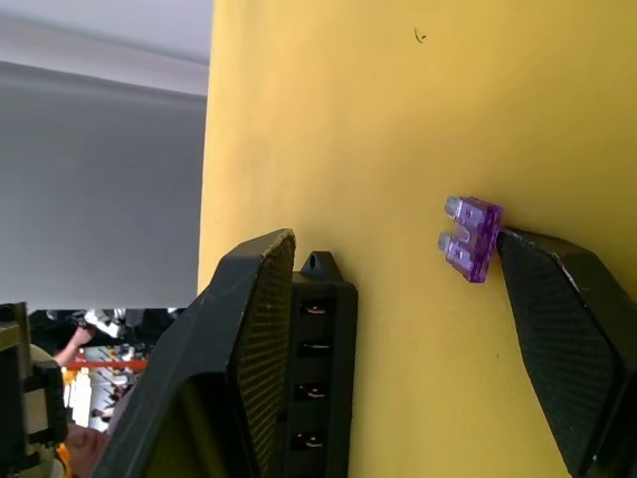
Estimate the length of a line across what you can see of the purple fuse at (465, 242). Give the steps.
Physical size ≈ 1.6 cm
Edge pixels: (458, 269), (478, 198)
Size in pixels = √((478 - 458)² + (269 - 198)²) = 74 px
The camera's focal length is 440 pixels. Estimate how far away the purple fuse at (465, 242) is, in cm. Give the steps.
Depth = focal length · physical size / size in pixels = 440 · 1.6 / 74 = 9.5 cm
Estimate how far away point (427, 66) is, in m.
0.12
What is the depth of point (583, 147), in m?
0.08
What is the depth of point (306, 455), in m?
0.14
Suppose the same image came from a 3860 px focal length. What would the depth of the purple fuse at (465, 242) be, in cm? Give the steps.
Depth = focal length · physical size / size in pixels = 3860 · 1.6 / 74 = 83.5 cm
